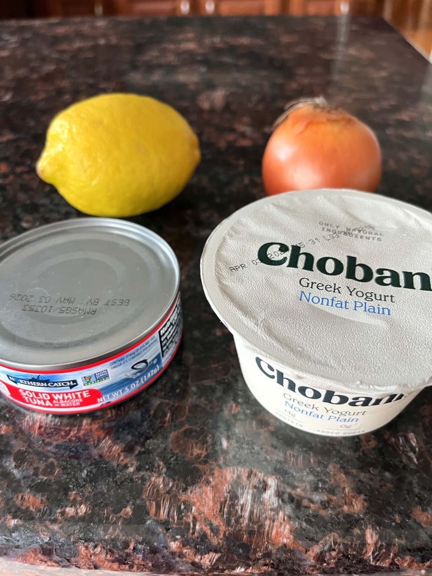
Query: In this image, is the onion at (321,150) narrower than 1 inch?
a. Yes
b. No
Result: b
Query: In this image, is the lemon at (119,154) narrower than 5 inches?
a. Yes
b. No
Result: a
